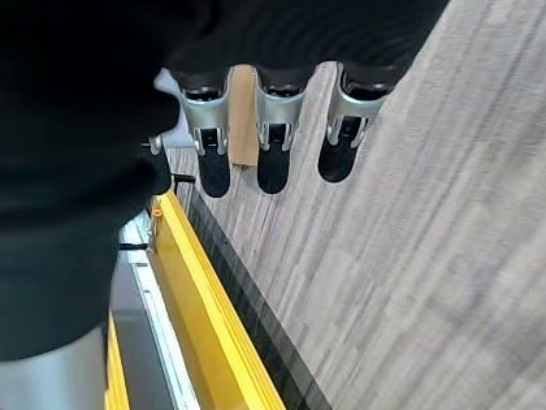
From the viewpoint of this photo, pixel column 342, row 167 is 6.8 inches away.
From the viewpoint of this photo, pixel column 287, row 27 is 2.9 inches away.
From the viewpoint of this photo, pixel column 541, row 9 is 22.0 inches away.
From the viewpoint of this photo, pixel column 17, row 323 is 2.3 inches away.
